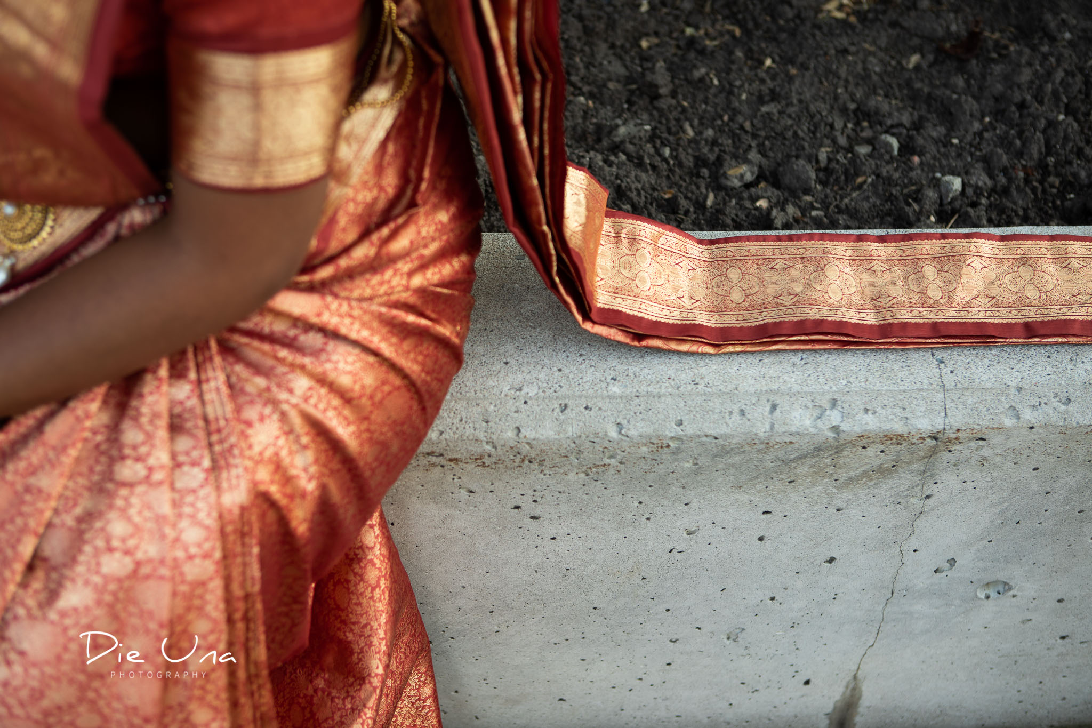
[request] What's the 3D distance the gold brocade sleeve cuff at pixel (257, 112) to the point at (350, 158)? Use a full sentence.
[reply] The actual distance between the gold brocade sleeve cuff at pixel (257, 112) and the point at (350, 158) is close to 15.7 centimeters.
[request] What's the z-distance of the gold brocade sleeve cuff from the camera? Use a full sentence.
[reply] The z-distance from the camera to the gold brocade sleeve cuff is 68.5 centimeters.
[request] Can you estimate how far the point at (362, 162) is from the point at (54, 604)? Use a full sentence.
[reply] As the crow flies, the point at (54, 604) to the point at (362, 162) is 36.9 centimeters.
